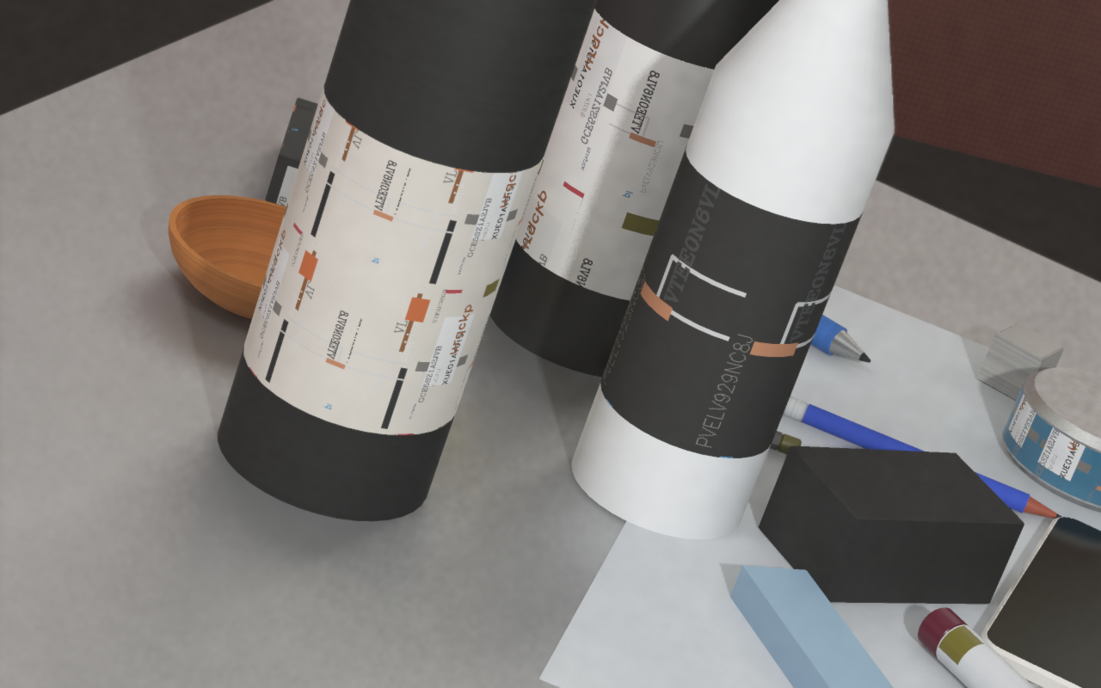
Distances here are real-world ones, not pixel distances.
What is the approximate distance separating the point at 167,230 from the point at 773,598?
1.124ft

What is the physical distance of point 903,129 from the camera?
183.32 inches

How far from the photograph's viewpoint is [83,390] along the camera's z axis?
4.044 feet

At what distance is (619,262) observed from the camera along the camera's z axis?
1.369 m

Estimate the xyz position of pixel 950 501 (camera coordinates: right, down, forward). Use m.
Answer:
(0.167, 0.066, 1.292)

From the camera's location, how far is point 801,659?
119.6cm

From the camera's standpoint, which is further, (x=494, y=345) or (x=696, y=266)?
(x=494, y=345)

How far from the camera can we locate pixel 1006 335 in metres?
1.516

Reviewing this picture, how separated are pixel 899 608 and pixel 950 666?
0.050 m

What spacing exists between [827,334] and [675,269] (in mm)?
262

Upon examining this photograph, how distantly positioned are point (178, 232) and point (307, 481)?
0.174m

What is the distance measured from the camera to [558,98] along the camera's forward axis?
1158 mm

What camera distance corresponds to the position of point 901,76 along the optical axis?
4615 mm

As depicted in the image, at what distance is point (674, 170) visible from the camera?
4.433 feet

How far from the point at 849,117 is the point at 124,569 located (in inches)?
13.01

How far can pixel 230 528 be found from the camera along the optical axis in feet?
3.850

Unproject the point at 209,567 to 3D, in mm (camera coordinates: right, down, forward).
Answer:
(-126, 83, 1144)

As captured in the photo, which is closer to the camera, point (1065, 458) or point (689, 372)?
point (689, 372)

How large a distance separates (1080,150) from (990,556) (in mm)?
3490

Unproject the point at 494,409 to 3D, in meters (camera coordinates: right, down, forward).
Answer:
(-0.024, 0.028, 1.332)

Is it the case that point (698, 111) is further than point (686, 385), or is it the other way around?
point (698, 111)
